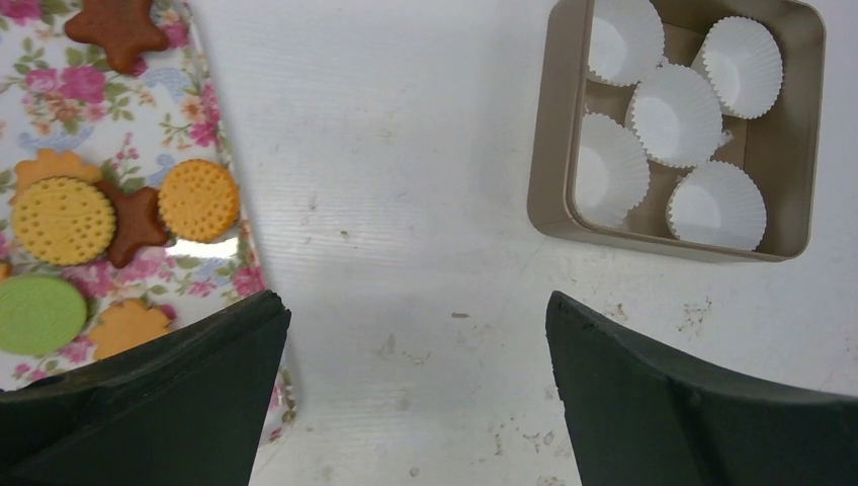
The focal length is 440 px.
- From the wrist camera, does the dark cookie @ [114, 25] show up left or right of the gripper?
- For the dark cookie @ [114, 25], it's left.
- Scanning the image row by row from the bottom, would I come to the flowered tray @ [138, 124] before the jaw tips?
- No.
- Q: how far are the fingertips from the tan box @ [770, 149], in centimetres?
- I'd put it at 33.8 cm.
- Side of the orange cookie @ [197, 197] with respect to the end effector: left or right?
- It's left for the orange cookie @ [197, 197].
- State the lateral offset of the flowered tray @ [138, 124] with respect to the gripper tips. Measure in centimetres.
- That's 17.4 cm left.
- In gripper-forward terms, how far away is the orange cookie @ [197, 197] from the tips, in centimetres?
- The orange cookie @ [197, 197] is 10.2 cm ahead.
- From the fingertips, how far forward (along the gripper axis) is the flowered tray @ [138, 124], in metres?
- About 0.144 m, forward only.
